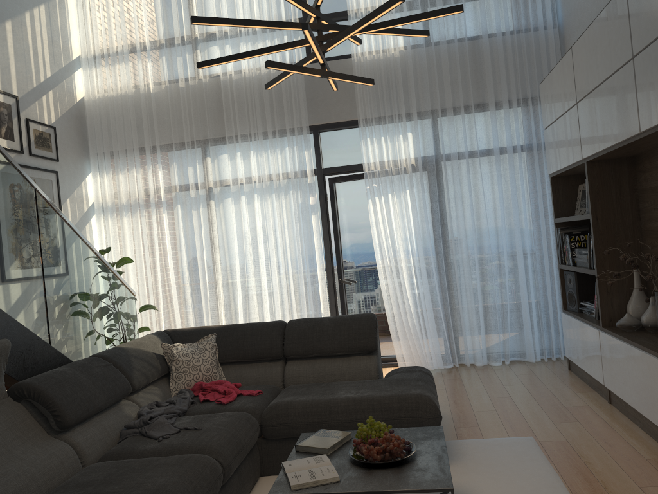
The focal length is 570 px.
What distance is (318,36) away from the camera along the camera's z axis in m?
2.43

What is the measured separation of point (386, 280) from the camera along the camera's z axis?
5.32 m

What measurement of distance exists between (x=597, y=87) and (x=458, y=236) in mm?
2116

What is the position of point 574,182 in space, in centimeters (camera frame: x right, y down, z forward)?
(210, -55, 488)

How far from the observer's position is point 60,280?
134 inches

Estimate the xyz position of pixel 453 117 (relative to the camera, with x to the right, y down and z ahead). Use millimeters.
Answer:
(1162, -1210, 5324)

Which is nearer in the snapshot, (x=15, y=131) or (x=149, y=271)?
(x=15, y=131)

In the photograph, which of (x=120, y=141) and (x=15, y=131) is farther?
(x=120, y=141)

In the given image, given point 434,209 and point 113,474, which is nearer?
point 113,474

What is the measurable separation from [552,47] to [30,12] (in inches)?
189

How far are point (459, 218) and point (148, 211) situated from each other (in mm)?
3145

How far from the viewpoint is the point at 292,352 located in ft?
12.8

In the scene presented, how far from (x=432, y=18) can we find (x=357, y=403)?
1987 millimetres

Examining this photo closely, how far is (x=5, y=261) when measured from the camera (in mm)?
2959

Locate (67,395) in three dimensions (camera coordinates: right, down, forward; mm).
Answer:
(-1272, 721, 2775)

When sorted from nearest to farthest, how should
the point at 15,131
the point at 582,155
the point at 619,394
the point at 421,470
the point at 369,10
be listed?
the point at 421,470 < the point at 619,394 < the point at 582,155 < the point at 15,131 < the point at 369,10

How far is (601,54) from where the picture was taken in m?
3.38

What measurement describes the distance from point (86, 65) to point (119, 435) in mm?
4291

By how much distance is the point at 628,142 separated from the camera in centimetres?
316

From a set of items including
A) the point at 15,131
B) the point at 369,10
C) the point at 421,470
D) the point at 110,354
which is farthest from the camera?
the point at 369,10

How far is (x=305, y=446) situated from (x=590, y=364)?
261 cm

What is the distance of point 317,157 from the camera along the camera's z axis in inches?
227

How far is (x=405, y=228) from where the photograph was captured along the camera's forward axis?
215 inches
